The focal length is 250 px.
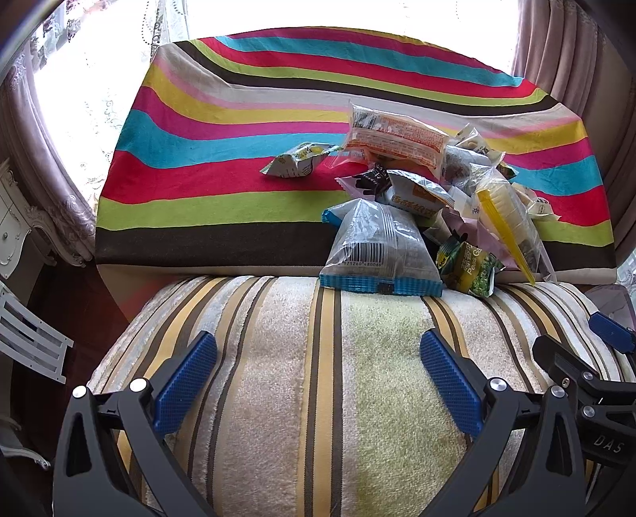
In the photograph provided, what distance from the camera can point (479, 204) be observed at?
16.0 centimetres

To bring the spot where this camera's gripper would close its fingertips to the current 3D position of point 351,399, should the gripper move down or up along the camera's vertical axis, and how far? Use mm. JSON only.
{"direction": "down", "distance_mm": 20}

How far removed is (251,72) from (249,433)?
571mm

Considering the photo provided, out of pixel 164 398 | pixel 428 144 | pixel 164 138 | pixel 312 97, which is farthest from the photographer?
pixel 312 97

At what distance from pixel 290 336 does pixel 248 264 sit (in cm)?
9.0

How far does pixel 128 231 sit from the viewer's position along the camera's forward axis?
0.205 m

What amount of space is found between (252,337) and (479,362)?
116mm

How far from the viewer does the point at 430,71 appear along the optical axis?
1.407 feet

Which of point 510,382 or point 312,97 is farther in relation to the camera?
point 312,97

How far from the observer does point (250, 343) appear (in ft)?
0.363

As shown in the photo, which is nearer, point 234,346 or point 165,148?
point 234,346

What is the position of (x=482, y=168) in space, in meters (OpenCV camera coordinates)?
(0.165, -0.097, 0.193)

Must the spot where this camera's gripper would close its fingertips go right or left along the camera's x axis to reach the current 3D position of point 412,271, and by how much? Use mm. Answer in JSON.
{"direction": "right", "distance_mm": 58}

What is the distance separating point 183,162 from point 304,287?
0.858 feet

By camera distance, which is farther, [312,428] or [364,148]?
[364,148]

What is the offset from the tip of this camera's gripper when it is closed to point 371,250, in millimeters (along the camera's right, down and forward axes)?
(32, -43, 14)

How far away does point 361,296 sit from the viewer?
143 millimetres

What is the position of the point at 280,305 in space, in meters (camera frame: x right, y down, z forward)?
(-0.021, 0.022, 0.132)

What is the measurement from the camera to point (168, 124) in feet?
0.905

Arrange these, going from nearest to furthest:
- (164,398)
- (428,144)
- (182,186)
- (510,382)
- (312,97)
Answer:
1. (164,398)
2. (510,382)
3. (428,144)
4. (182,186)
5. (312,97)

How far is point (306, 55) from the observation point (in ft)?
1.349

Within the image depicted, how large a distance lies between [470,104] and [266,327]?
62.3 cm

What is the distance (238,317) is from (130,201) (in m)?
0.243

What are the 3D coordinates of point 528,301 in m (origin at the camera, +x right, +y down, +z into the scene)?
(0.157, 0.028, 0.133)

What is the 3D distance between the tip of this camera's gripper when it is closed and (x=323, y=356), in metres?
0.027

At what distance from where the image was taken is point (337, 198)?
0.743ft

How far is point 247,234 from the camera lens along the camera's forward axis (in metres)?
0.201
